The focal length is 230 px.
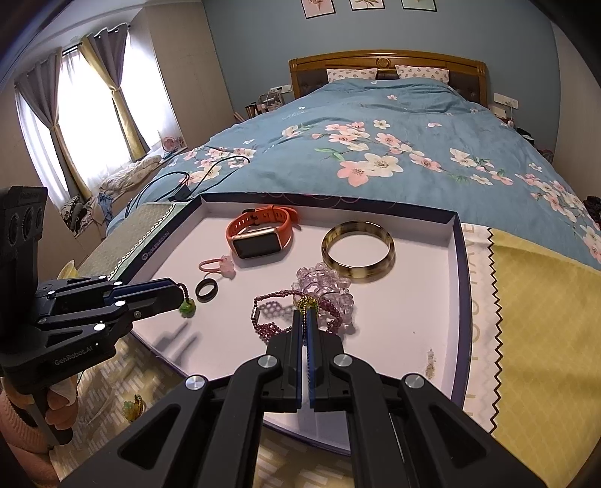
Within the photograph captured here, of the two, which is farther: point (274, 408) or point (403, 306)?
point (403, 306)

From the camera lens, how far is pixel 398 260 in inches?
6.98

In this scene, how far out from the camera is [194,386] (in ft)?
0.205

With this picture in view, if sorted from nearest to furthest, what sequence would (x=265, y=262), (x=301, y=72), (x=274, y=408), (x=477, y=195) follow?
(x=274, y=408)
(x=265, y=262)
(x=477, y=195)
(x=301, y=72)

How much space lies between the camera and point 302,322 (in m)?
0.109

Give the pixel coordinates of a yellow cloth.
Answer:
(545, 338)

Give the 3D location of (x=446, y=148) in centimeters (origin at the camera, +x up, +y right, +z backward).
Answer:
(35.2, 45.5, -55.7)

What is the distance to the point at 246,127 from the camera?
104.1 cm

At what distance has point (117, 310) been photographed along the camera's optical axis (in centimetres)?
10.2

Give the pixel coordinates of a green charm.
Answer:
[187, 308]

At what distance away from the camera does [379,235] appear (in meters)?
0.198

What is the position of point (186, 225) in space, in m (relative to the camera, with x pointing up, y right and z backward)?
(0.044, -0.145, -0.262)

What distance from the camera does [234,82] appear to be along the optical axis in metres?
2.040

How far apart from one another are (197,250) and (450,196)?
1.333 ft

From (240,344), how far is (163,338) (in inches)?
3.01

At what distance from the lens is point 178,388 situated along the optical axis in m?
0.060

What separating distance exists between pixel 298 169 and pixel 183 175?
1.714 ft

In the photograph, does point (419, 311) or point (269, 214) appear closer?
point (419, 311)

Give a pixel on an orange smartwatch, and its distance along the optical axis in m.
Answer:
[259,235], 0.195 m

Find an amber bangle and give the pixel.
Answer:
[358,250]

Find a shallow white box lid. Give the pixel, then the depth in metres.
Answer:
(421, 338), 0.129 metres

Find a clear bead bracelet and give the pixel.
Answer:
(327, 282)

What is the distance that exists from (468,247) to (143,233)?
43.2cm
